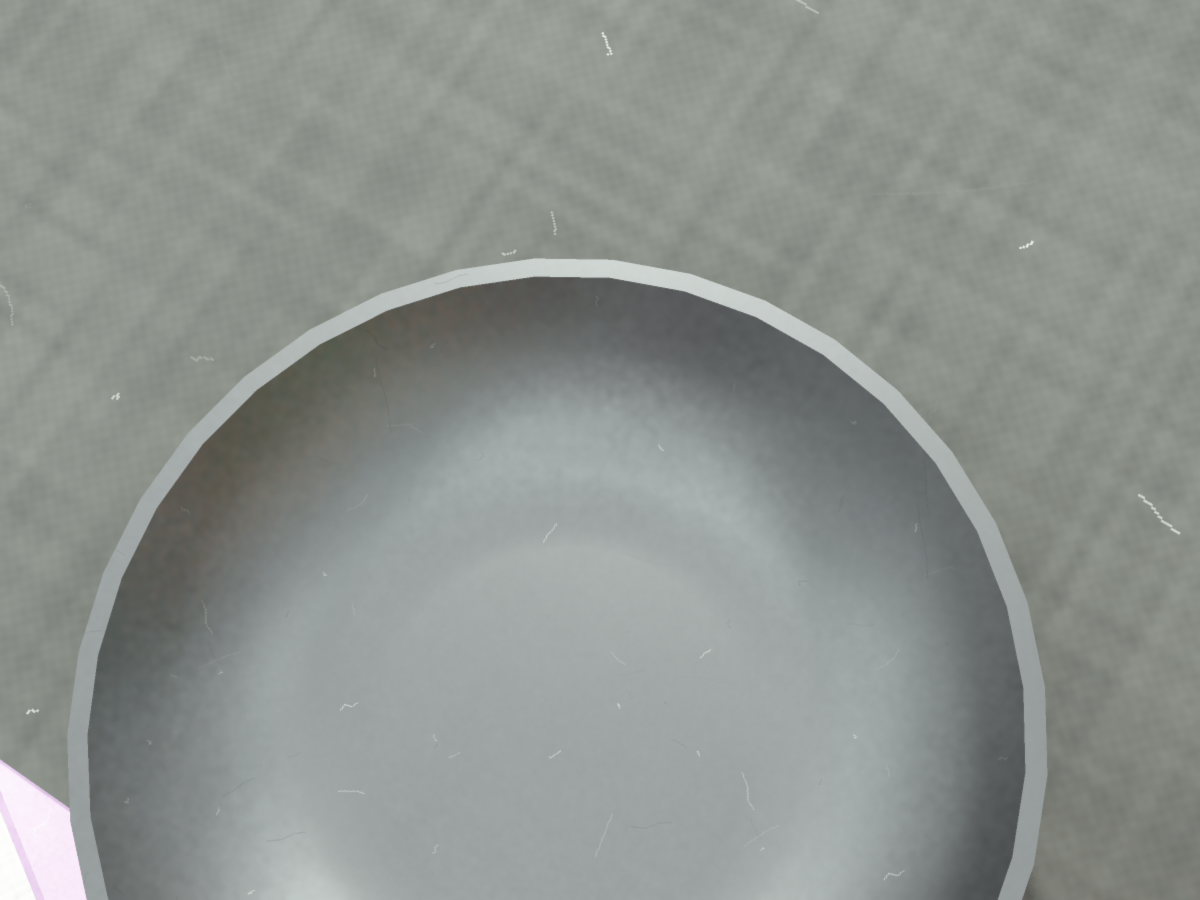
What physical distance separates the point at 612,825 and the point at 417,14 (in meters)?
0.149

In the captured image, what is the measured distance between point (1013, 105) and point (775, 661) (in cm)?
10.7

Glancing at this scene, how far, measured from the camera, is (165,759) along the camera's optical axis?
25.3 cm

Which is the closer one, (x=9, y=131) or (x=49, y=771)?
(x=49, y=771)

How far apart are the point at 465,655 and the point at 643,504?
0.122 ft

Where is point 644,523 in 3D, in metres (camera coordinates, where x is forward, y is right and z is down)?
(0.271, 0.007, 0.012)

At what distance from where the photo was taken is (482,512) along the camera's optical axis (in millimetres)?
274

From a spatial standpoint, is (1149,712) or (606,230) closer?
(1149,712)

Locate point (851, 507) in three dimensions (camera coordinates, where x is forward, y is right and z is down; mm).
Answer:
(260, 39, 9)

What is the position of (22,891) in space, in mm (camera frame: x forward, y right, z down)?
(1194, -409, 313)

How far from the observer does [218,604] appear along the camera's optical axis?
0.262 meters

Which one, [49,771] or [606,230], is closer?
[49,771]

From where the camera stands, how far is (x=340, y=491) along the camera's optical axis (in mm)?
270

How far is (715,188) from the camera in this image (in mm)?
292

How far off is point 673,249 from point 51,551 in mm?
116

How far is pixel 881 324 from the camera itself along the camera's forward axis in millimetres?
282

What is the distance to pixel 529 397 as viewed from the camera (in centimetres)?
27.1

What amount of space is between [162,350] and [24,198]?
4.0cm

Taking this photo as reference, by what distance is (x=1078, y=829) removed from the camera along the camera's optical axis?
0.257 m

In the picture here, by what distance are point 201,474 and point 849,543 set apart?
100 mm

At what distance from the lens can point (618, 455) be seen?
272 mm
